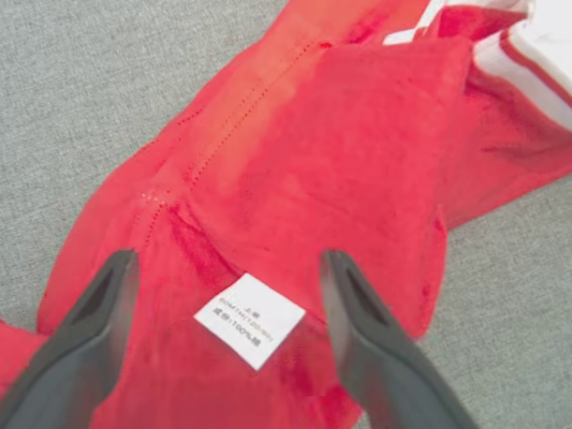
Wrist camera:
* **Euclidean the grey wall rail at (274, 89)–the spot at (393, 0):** Grey wall rail not visible
